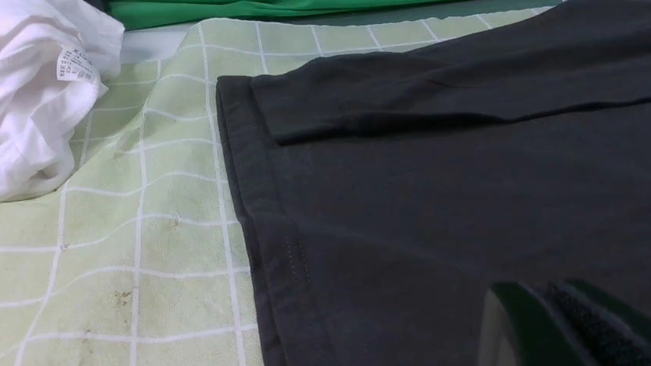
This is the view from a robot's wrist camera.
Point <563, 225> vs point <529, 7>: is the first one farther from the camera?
No
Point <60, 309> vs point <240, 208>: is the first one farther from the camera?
No
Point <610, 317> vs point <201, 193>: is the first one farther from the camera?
No
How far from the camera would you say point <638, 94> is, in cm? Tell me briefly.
Approximately 48.9 centimeters.
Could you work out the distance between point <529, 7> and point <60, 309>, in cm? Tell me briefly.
Looks like 47.6 centimeters.
